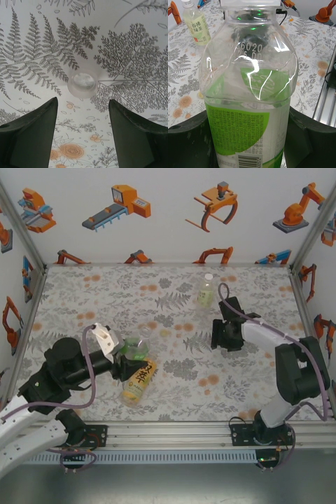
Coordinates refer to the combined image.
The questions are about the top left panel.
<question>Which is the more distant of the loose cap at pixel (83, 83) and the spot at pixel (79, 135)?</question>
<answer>spot at pixel (79, 135)</answer>
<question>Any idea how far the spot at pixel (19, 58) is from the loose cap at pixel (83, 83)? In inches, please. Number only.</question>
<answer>3.0</answer>
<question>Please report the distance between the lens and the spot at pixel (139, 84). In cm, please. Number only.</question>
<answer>15.0</answer>
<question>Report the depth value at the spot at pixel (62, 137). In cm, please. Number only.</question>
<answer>20.8</answer>
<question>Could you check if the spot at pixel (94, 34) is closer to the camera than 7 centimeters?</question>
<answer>no</answer>
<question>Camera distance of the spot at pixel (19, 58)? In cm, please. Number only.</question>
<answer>15.3</answer>
